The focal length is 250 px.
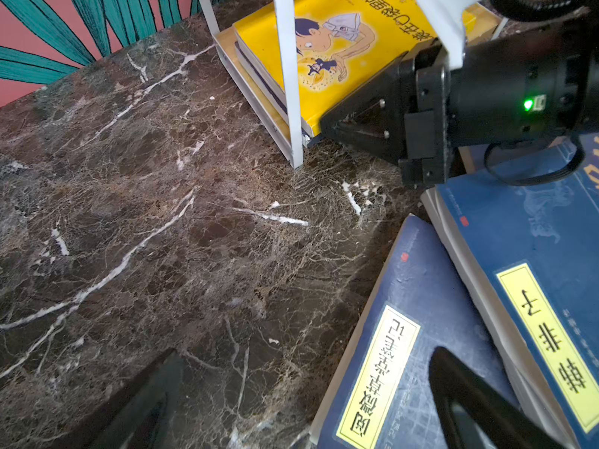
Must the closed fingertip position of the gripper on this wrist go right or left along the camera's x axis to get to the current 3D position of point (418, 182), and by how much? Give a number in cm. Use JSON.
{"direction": "right", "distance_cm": 7.8}

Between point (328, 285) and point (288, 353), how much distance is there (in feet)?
0.215

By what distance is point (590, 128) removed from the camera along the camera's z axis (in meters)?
0.128

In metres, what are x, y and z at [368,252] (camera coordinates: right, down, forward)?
(0.068, 0.026, 0.248)

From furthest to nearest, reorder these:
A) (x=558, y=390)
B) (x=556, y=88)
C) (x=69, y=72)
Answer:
(x=69, y=72) > (x=558, y=390) > (x=556, y=88)

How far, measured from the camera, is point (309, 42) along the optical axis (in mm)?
253

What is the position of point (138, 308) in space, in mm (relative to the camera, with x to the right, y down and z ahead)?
(-156, 76, 250)

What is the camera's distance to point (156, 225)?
278 mm

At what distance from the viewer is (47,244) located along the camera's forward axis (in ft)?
0.923

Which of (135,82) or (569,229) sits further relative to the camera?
(135,82)

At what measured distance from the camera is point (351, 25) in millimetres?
258

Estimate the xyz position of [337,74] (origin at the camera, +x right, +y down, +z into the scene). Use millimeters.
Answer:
(37, -136, 241)

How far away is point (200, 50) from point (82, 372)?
390 millimetres

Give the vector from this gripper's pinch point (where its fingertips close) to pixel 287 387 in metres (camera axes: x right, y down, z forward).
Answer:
(-0.010, 0.080, 0.121)

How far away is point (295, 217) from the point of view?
267 mm

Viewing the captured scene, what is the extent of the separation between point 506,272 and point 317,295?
0.148m

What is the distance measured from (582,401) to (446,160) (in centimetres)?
16.7

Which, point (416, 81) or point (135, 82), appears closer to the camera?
point (416, 81)

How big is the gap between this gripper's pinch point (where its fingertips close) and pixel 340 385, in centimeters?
11.2

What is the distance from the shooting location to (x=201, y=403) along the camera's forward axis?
21.9 centimetres

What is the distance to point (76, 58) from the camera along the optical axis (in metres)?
0.372

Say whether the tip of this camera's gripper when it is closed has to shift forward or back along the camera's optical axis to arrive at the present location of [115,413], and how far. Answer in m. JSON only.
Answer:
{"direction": "back", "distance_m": 0.029}

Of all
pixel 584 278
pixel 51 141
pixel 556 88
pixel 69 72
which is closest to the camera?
pixel 556 88

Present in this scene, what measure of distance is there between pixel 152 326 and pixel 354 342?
0.611 ft

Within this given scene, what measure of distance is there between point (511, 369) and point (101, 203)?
1.349ft

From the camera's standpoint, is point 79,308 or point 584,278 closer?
point 584,278

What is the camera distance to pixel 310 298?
23.9 centimetres
